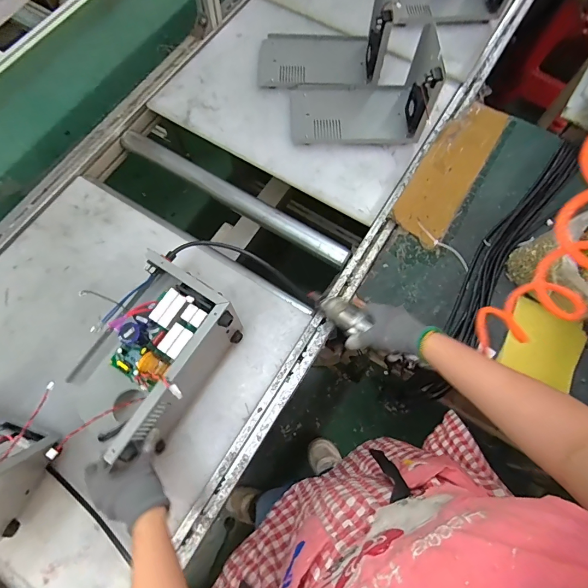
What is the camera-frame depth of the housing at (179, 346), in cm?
59.6
